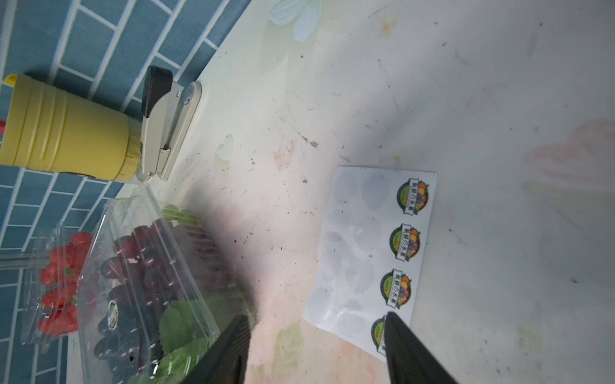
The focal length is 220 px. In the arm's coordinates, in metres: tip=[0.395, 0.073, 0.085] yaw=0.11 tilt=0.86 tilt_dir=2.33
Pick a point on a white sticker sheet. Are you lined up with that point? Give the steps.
White sticker sheet: pixel (376, 252)
Going straight down, the gripper lands at: (372, 292)
Gap right in the picture ≈ 0.004 m
Gap up in the picture ≈ 0.026 m
Picture right, in the arm's axes = (cos(yaw), sin(yaw)) = (cos(0.11), sin(0.11)) = (0.994, 0.110)
Picture up, in the arm's axes = (-sin(yaw), cos(yaw)) = (-0.110, 0.994)
Move = gap right × picture right + gap up × picture up = 0.004 × (0.994, 0.110) + 0.026 × (-0.110, 0.994) = (0.001, 0.026) m
New position = tip + move = (0.395, 0.073) + (0.001, 0.026) = (0.396, 0.099) m
Length of the move = √(0.001² + 0.026²) = 0.026 m
Lined up (within 0.02 m)? 0.026 ≥ 0.02, so no
